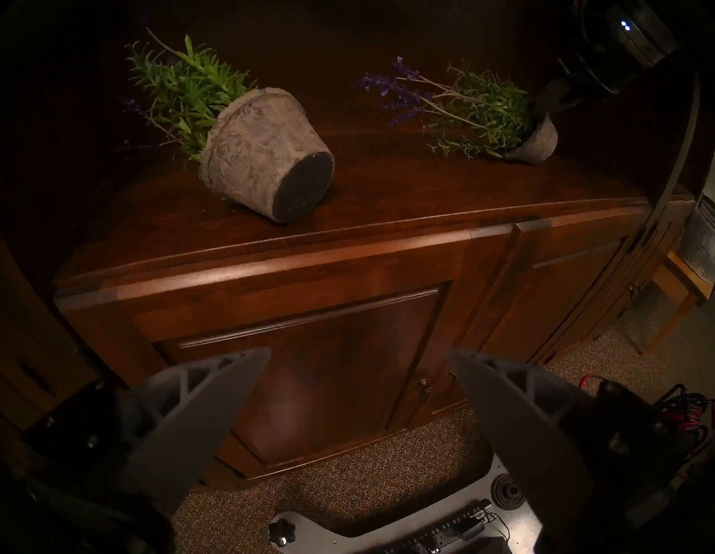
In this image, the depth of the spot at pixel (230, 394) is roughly 0.086m.
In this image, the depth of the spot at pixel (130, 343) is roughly 0.196m.
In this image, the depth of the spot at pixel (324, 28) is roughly 0.321m.
